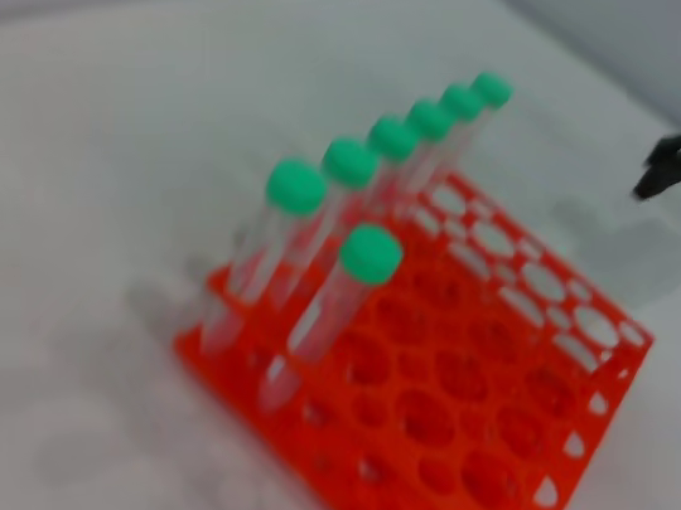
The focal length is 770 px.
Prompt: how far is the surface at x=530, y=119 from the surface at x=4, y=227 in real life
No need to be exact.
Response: About 48 cm

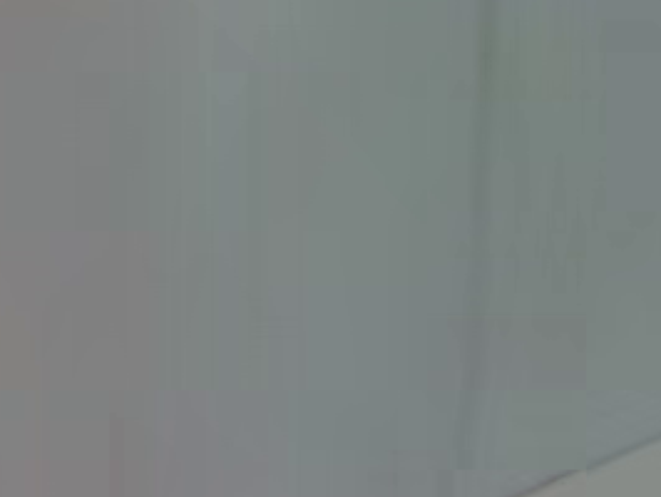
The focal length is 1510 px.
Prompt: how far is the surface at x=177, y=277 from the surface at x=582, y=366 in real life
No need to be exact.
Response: About 29 cm

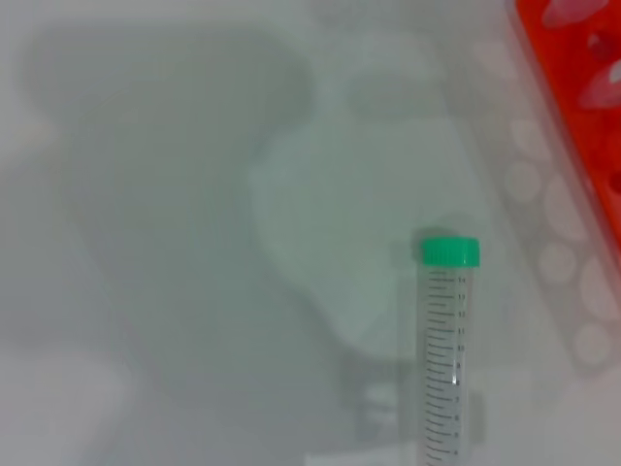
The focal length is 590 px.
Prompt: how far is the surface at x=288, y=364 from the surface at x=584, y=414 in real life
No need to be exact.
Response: About 13 cm

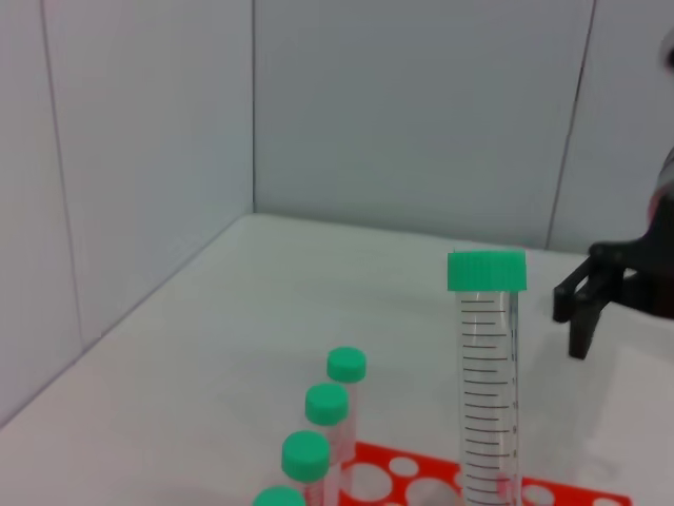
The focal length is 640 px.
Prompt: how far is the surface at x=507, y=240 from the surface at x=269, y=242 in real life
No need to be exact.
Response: About 30 cm

